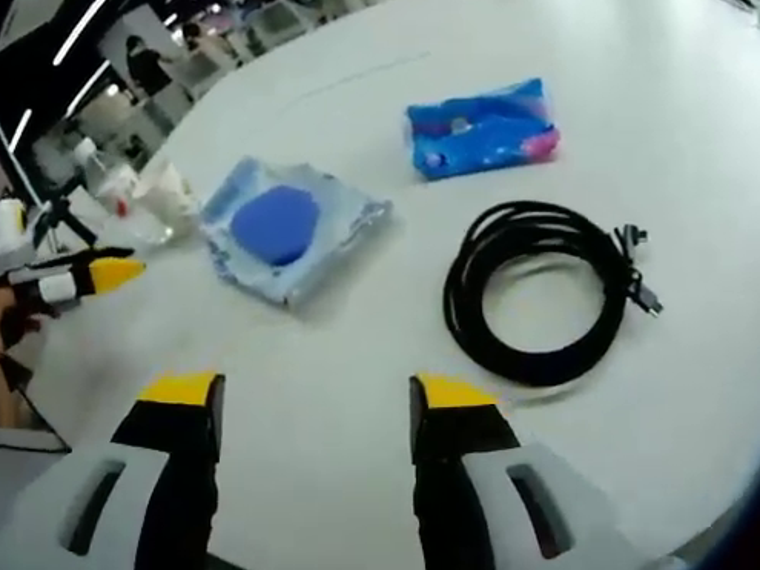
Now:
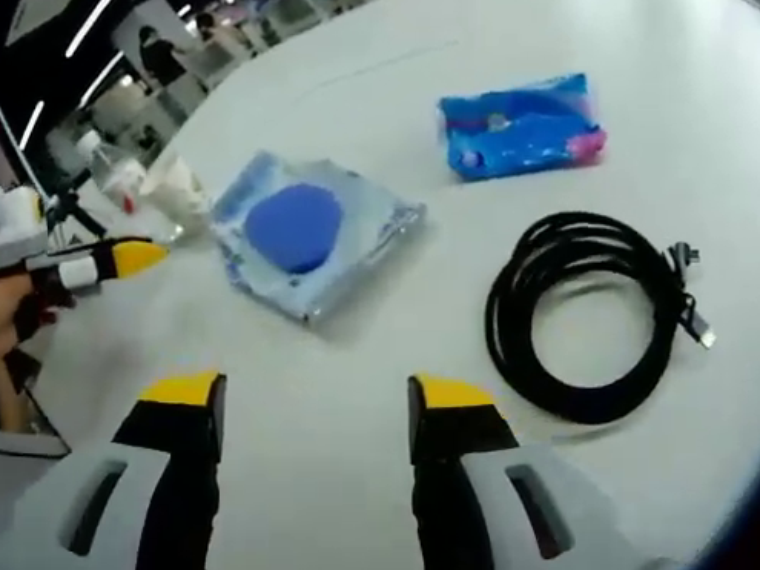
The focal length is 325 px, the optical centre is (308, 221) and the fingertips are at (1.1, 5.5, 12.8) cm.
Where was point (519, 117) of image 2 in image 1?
[481, 120]
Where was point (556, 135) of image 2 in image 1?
[514, 136]
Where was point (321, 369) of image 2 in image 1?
[301, 349]
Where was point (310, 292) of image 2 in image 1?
[290, 280]
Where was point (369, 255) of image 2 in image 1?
[341, 245]
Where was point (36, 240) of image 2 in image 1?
[19, 253]
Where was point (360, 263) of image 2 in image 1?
[333, 252]
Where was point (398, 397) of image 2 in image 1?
[386, 385]
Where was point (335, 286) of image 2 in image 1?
[312, 273]
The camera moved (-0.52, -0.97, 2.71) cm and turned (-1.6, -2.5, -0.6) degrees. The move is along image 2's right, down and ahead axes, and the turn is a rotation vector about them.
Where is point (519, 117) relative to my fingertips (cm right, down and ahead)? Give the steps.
In image 1: (481, 120)
Lens distortion: too large to triangulate
Depth by eye ≈ 20.3 cm
Right of the camera ≈ 16.2 cm
Down from the camera ≈ -8.0 cm
From the fingertips = (right, down, depth) - fingertips = (16.2, -8.0, 20.3) - (1.1, 5.5, 12.8) = (15.1, -13.5, 7.5) cm
Between the fingers? no
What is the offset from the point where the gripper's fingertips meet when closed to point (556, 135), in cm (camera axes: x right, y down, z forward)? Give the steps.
In image 1: (514, 136)
Lens distortion: too large to triangulate
Depth by eye ≈ 17.6 cm
Right of the camera ≈ 17.6 cm
Down from the camera ≈ -6.1 cm
From the fingertips = (right, down, depth) - fingertips = (17.6, -6.1, 17.6) - (1.1, 5.5, 12.8) = (16.5, -11.6, 4.8) cm
Between the fingers? no
